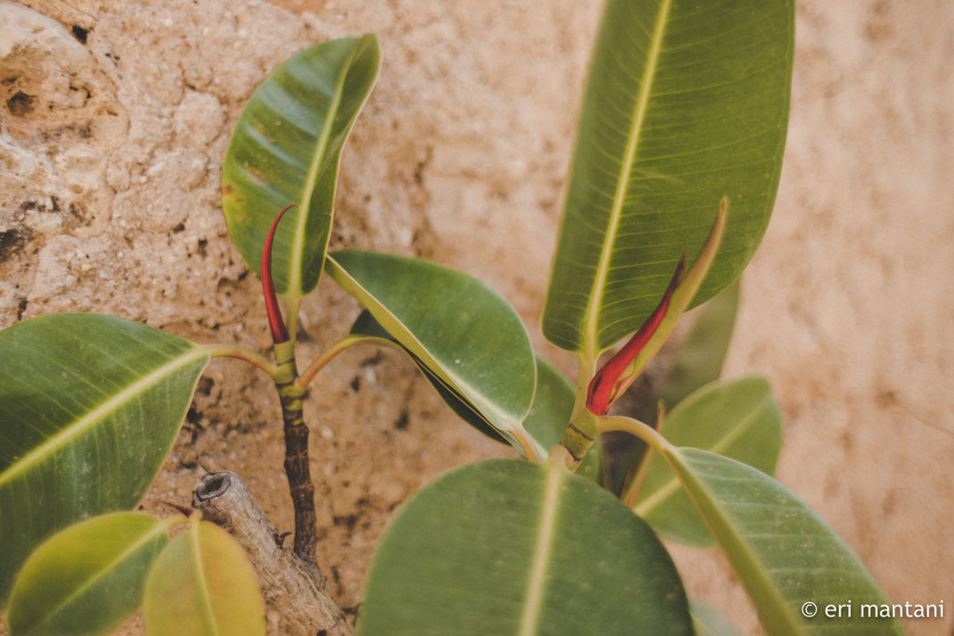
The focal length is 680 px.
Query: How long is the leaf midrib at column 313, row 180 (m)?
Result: 0.09
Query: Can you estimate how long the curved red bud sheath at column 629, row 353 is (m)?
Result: 0.05
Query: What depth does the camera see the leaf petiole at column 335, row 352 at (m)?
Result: 0.24
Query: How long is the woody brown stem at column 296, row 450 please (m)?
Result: 0.07
